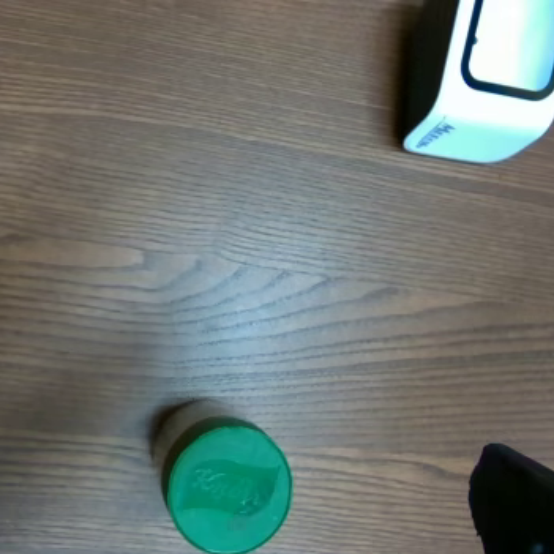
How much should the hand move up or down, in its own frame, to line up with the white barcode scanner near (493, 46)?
6.7 centimetres up
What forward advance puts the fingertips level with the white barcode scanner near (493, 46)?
28.9 centimetres
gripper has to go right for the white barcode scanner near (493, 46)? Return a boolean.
True
